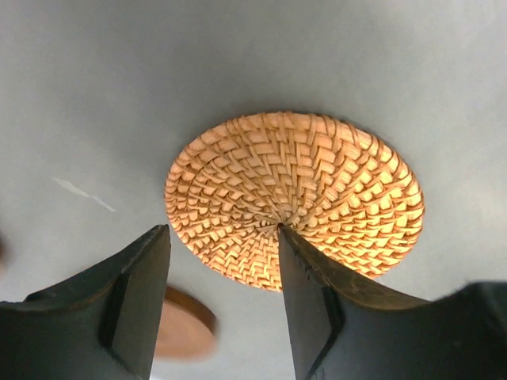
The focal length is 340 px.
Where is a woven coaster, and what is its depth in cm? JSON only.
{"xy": [286, 168], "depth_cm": 12.5}
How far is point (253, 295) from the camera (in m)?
0.205
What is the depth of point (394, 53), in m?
0.097
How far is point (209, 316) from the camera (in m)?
0.229
